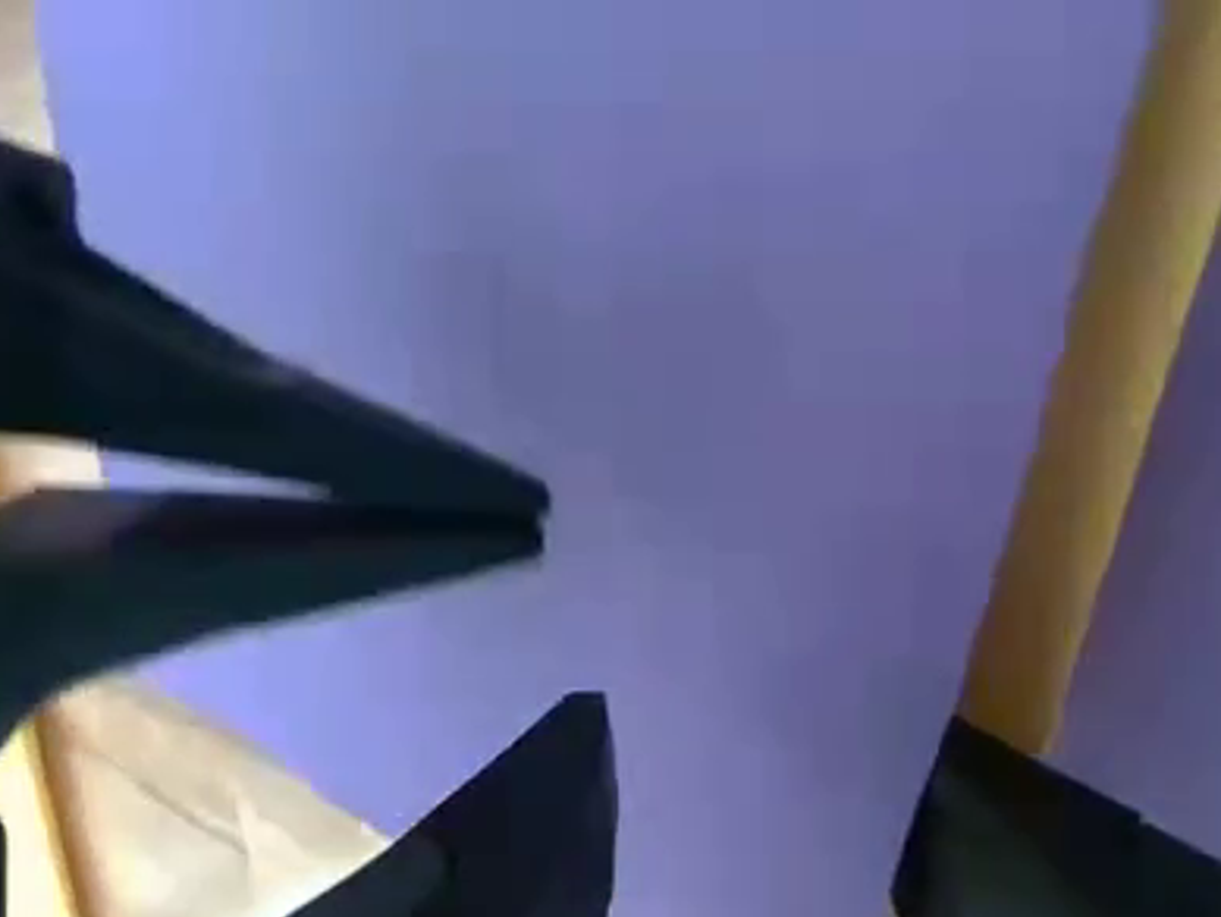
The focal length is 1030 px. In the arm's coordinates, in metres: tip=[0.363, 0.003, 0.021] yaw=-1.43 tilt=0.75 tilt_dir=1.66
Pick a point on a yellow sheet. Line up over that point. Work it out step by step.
Yellow sheet: pixel (1109, 375)
Where the gripper would land: (891, 673)
Offset right in the picture ≈ 0.024 m
Offset up in the picture ≈ 0.038 m
Picture right, in the arm's axes = (cos(yaw), sin(yaw)) = (cos(-1.43), sin(-1.43)) = (0.140, -0.990)
Picture up, in the arm's axes = (-sin(yaw), cos(yaw)) = (0.990, 0.140)
Move = offset right × picture right + offset up × picture up = 0.024 × (0.140, -0.990) + 0.038 × (0.990, 0.140) = (0.041, -0.018) m
Goal = tip + move = (0.363, 0.003) + (0.041, -0.018) = (0.404, -0.015) m
Distance to move = √(0.041² + (-0.018)²) = 0.045 m
Lined up before moving (within 0.02 m)? 0.045 ≥ 0.02, so no
